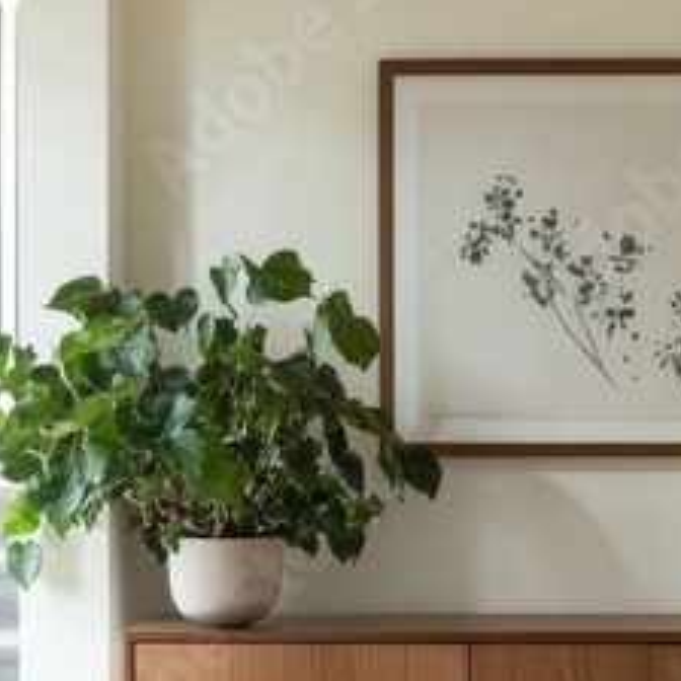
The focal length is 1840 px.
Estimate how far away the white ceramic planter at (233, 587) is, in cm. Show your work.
Edges: (167, 578), (282, 578)
True span: about 22.0 cm
Span in the image = 282 - 167 = 115 px
Distance = focal length * true span / span in the image = 1840 * 22.0 / 115 = 352.0 cm
